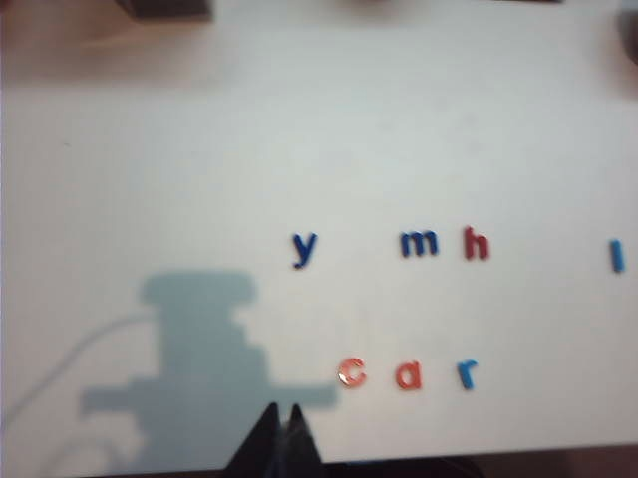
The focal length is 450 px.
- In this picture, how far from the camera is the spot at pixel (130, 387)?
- Approximately 14.9 in.
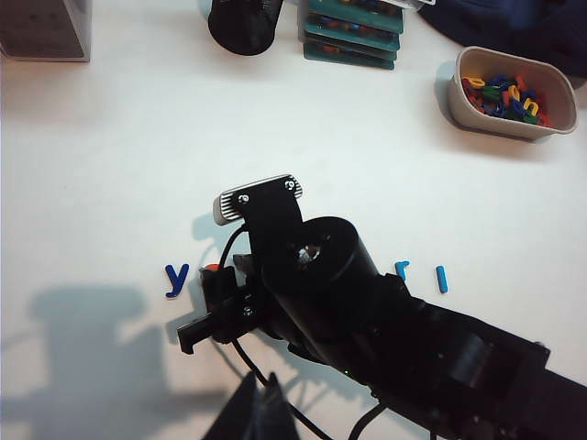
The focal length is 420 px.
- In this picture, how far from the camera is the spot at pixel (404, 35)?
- Approximately 23.9 in.
